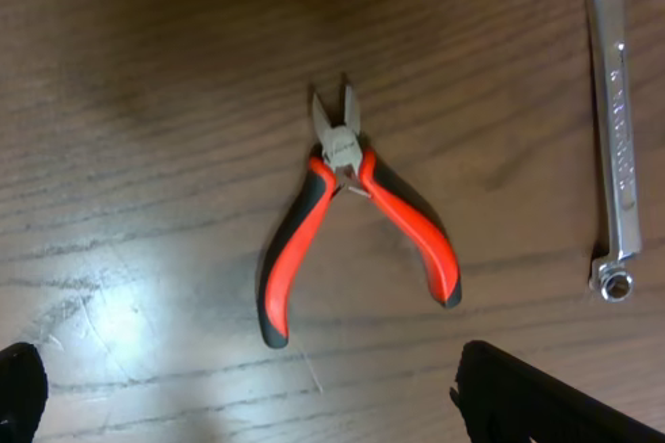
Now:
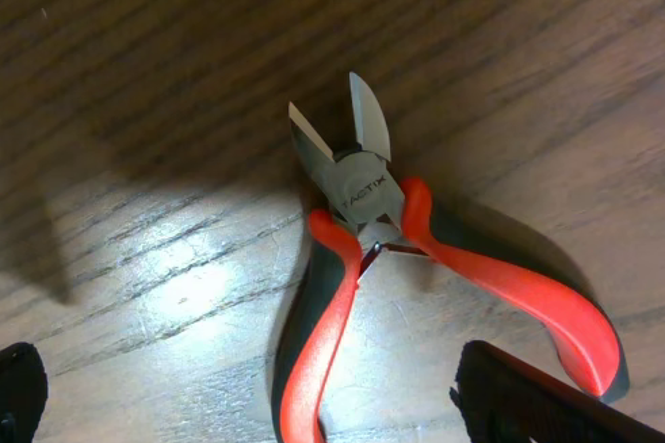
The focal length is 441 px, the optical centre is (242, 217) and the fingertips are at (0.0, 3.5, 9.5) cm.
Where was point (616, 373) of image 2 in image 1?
[455, 285]
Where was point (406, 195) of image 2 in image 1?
[363, 155]
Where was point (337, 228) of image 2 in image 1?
[325, 164]
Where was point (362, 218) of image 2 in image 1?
[339, 163]
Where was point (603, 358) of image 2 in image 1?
[450, 275]
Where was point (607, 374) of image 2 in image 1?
[450, 285]
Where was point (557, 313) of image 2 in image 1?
[430, 243]
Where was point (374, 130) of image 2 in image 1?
[353, 118]
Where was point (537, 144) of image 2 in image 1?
[430, 149]
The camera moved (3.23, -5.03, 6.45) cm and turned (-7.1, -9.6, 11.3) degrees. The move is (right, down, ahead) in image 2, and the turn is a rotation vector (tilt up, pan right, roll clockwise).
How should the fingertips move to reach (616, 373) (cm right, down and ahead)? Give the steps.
In image 1: (455, 285)
Lens distortion: small
Corrected for the turn = (455, 285) rotated by (7.1, 9.6, -11.3) degrees = (558, 179)
Parallax in y = 179 - 373 = -194 px
Pixels from centre = 179 - 217 = -38 px
Depth = (focal length * move down - pixels from centre * move ahead) / parallax = (441 * (-5.03) - (-38) * 6.45) / (-194) = (-2218.23 - (-245.1)) / (-194) = -1973.13 / (-194) = 10.2 cm
Right of the camera ~ 8.8 cm
Down from the camera ~ 3.7 cm
Offset = (right, down, depth) - fingertips = (8.8, 3.7, 10.2) - (0.0, 3.5, 9.5) = (8.8, 0.2, 0.7) cm
Is that point where the fingertips would close? no
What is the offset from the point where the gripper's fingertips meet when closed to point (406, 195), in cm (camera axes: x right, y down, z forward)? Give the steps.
In image 1: (363, 155)
Lens distortion: small
Corrected for the turn = (363, 155) rotated by (7.1, 9.6, -11.3) degrees = (430, 60)
Parallax in y = 60 - 195 = -135 px
Pixels from centre = 60 - 217 = -157 px
Depth = (focal length * move down - pixels from centre * move ahead) / parallax = (441 * (-5.03) - (-157) * 6.45) / (-135) = (-2218.23 - (-1012.65)) / (-135) = -1205.58 / (-135) = 8.9 cm
Right of the camera = (x - centre x) * depth / focal length = (406 - 242) * 8.9 / 441 = 3.3 cm
Down from the camera = (y - centre y) * depth / focal length = (195 - 217) * 8.9 / 441 = -0.4 cm
Offset = (right, down, depth) - fingertips = (3.3, -0.4, 8.9) - (0.0, 3.5, 9.5) = (3.3, -3.9, -0.6) cm
Is that point where the fingertips would close? no
